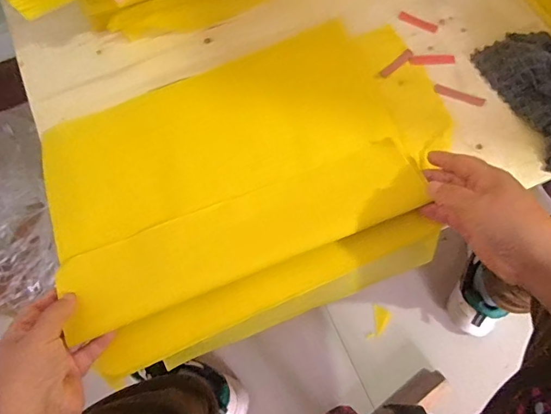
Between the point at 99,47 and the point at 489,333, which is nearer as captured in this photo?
the point at 99,47

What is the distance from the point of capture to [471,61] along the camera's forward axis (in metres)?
0.475

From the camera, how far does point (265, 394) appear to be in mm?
755

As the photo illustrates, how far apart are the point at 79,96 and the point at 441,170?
0.413m

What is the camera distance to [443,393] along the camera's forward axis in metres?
0.726

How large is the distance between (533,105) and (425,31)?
145 mm

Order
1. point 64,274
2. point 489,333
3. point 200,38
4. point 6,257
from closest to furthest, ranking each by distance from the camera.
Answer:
point 64,274
point 200,38
point 489,333
point 6,257

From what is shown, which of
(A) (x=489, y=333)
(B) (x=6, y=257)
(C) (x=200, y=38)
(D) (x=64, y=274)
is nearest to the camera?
(D) (x=64, y=274)

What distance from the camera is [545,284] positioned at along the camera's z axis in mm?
310

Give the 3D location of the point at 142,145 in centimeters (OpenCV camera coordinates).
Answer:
(-14.3, -6.6, 45.5)

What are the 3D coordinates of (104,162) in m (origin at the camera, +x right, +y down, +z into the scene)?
(-0.182, -0.048, 0.447)

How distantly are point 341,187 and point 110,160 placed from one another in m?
0.246

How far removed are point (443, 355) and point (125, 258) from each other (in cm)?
60.3

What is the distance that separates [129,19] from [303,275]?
1.177ft

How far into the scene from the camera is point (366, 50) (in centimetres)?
47.8

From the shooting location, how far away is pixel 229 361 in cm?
76.9

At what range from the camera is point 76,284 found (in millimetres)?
402

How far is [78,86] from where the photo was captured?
1.647ft

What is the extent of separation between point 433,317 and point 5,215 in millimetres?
883

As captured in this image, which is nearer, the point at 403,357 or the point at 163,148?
the point at 163,148

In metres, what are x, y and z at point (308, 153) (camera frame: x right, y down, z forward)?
(0.034, -0.055, 0.436)

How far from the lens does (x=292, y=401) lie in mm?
752

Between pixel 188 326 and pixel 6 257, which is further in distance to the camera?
pixel 6 257
